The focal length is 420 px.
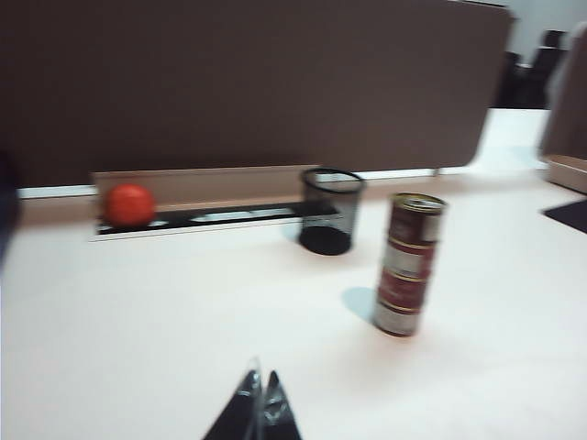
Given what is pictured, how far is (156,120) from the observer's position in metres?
0.653

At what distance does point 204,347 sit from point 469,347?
0.270 m

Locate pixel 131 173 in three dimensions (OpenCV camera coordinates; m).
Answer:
(-0.260, -0.073, 0.641)

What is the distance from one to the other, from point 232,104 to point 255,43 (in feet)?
0.332

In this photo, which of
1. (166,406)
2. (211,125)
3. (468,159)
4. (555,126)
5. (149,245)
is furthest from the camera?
(555,126)

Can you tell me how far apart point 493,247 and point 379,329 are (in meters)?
0.307

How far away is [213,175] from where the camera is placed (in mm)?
691

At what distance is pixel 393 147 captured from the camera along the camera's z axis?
2.796 feet

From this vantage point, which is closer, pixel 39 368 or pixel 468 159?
pixel 39 368

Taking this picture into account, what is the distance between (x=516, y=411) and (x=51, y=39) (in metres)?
0.687

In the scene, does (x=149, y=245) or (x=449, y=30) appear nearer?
(x=149, y=245)

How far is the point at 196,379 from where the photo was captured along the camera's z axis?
14.31 inches

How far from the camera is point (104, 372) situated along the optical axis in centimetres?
36.0

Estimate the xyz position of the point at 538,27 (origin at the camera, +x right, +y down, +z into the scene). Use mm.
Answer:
(2558, -2093, 4494)

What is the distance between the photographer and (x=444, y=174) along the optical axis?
963 millimetres

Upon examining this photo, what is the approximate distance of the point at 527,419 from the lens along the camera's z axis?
0.360 metres

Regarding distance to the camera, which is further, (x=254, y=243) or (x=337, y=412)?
(x=254, y=243)

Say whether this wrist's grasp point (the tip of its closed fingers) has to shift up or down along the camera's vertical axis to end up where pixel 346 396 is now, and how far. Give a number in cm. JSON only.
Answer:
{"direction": "down", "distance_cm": 11.4}

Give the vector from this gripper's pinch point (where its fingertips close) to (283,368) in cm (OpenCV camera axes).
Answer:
(-0.7, 9.8, 28.8)

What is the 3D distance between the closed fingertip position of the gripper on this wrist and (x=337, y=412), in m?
0.282

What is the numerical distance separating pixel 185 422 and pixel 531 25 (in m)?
5.471

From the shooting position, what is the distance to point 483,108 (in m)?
0.899

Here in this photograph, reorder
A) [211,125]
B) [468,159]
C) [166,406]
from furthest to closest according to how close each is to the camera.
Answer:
1. [468,159]
2. [211,125]
3. [166,406]

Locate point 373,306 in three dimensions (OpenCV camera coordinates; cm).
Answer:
(8.0, 9.5, 46.2)

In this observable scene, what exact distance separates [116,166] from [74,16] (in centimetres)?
21.5

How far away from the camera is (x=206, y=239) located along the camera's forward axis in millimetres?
584

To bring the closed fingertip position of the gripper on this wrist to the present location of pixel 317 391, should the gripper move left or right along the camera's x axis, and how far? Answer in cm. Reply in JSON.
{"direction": "right", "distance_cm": 2.4}
